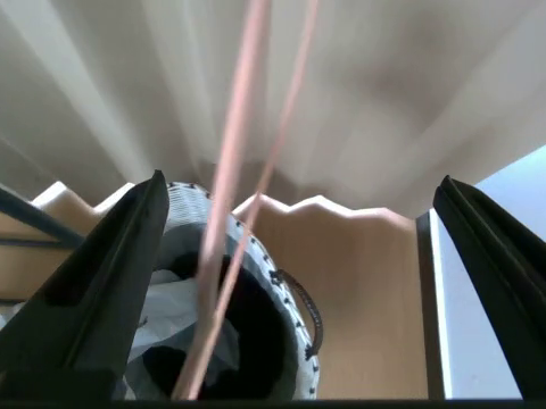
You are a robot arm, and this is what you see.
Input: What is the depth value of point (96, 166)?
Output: 92.5 centimetres
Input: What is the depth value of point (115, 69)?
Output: 51.3 centimetres
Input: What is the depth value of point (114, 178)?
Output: 102.4 centimetres
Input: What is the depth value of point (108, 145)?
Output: 88.3 centimetres
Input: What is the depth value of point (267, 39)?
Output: 46.9 centimetres
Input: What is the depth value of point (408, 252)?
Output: 113.9 centimetres
